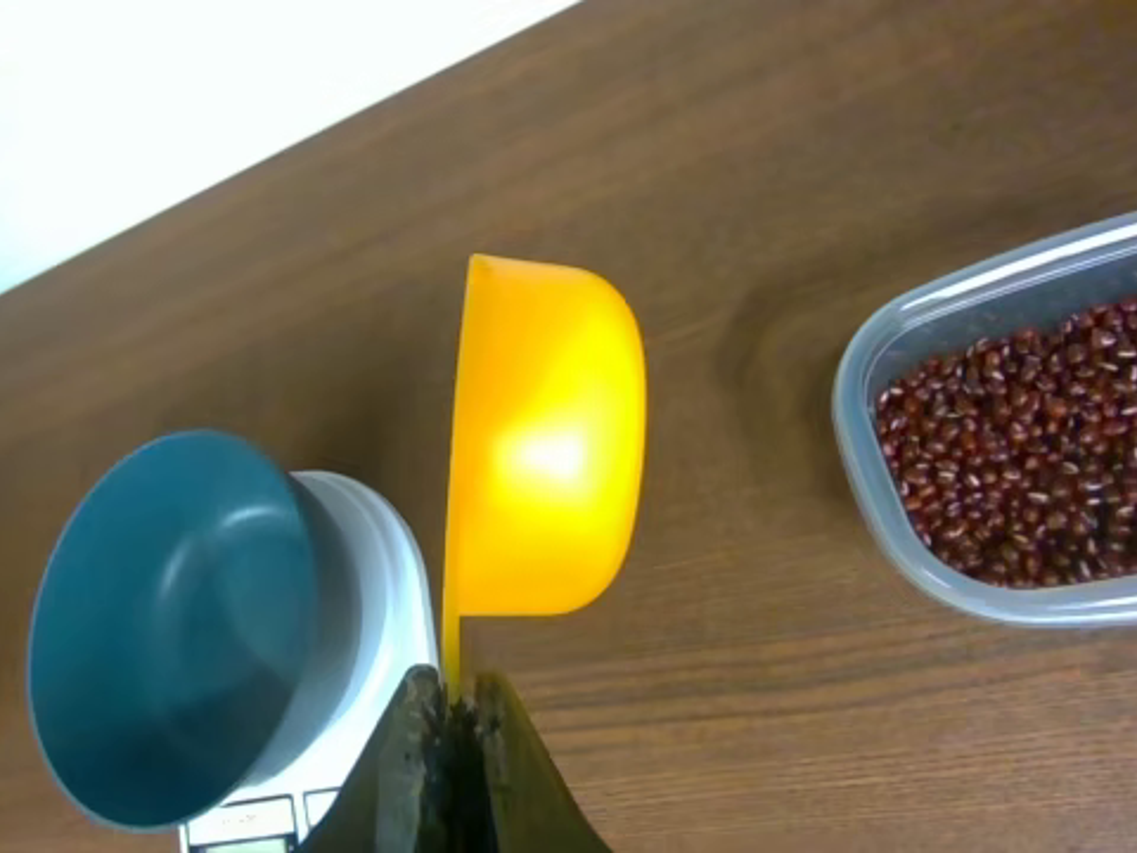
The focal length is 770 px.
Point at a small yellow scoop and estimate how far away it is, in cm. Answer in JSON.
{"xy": [524, 553], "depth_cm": 10.0}
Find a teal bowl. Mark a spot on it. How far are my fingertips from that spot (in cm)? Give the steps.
Where the fingertips would meet: at (465, 707), depth ≈ 9.5 cm
Teal bowl: at (176, 617), depth ≈ 40.3 cm
Ahead = object depth - fingertip depth = 40.3 - 9.5 = 30.8 cm
Right of the fingertips ≈ -15.3 cm
Down from the fingertips ≈ 6.6 cm
Distance = sqrt(ahead^2 + right^2 + down^2) = sqrt(30.8^2 + (-15.3)^2 + 6.6^2) = 35.0 cm
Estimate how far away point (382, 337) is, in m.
0.463
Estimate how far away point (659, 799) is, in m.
0.319
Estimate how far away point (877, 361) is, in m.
0.273
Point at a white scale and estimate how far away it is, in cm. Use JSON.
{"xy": [375, 636], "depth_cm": 35.3}
